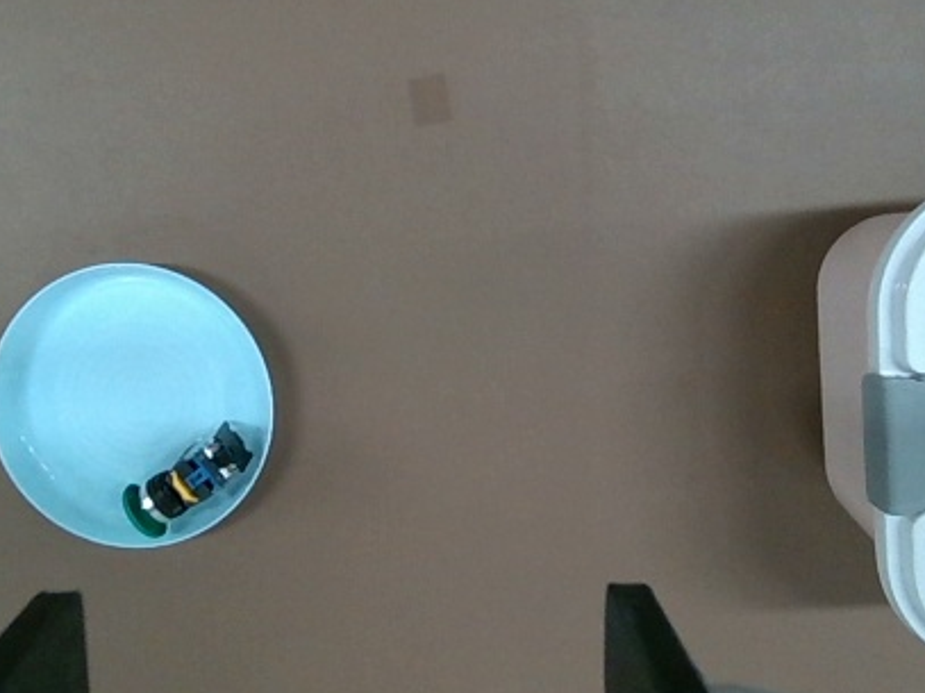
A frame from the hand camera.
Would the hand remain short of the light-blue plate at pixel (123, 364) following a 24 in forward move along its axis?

no

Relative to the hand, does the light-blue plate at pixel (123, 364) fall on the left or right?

left

